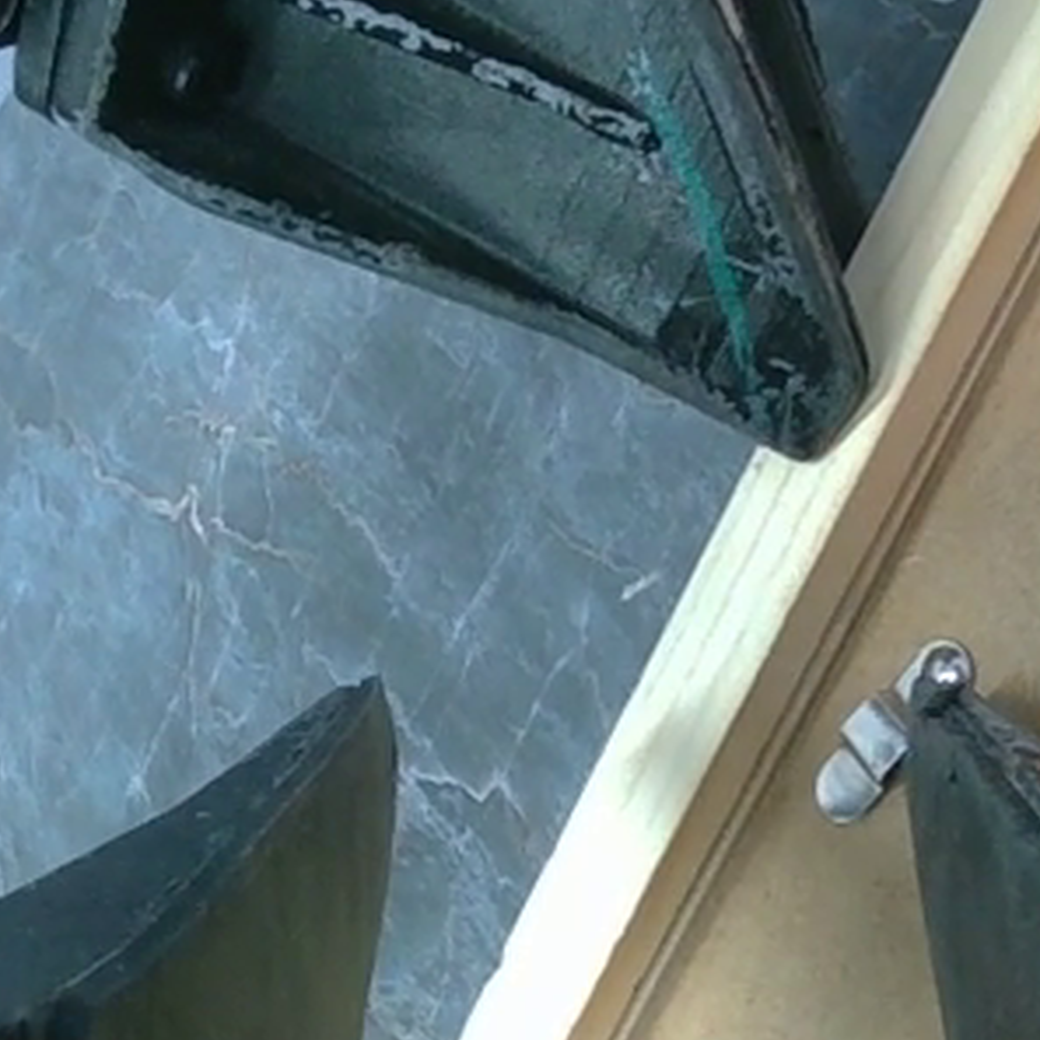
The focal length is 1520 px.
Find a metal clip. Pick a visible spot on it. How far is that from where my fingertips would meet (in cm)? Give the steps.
Where the fingertips would meet: at (648, 715), depth ≈ 15.0 cm
Metal clip: at (873, 733), depth ≈ 15.9 cm
Ahead = object depth − fingertip depth = 15.9 − 15.0 = 0.9 cm
Right of the fingertips ≈ 2.3 cm
Down from the fingertips ≈ 0.3 cm
Total distance = √(ahead² + right² + down²) = √(0.9² + 2.3² + 0.3²) = 2.5 cm
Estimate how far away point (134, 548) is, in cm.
29.6
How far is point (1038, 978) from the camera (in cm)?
10.0
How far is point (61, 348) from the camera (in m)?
0.333
